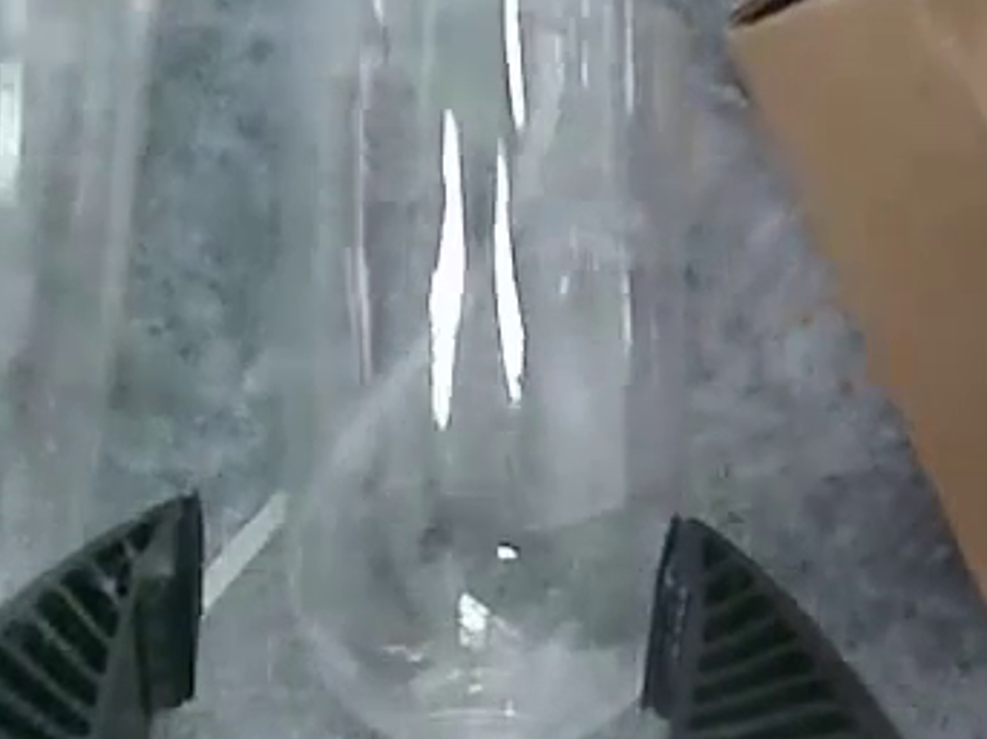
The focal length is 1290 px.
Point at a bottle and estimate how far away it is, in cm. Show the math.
Position in the image: (481, 274)
Endpoints: (285, 331), (677, 334)
Size in the image = √((677 - 285)² + (334 - 331)²) = 392 px
Physical size ≈ 4.9 cm
Depth = focal length × physical size / size in the image = 1290 × 4.9 / 392 = 16.1 cm
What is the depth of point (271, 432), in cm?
16.0
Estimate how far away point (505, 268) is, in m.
0.153
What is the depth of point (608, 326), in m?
0.157
